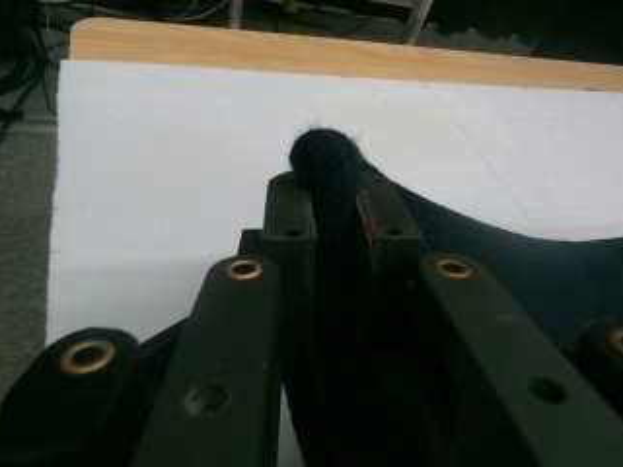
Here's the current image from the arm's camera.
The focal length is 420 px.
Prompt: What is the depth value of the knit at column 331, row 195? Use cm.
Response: That's 10.2 cm.

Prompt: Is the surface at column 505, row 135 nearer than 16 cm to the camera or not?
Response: no

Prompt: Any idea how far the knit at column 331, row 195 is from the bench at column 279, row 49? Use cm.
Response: About 31.6 cm.

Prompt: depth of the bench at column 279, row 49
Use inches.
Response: Its depth is about 14.8 in.

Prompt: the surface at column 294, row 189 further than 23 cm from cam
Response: no

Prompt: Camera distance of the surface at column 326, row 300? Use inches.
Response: The surface at column 326, row 300 sits about 3.7 in away.

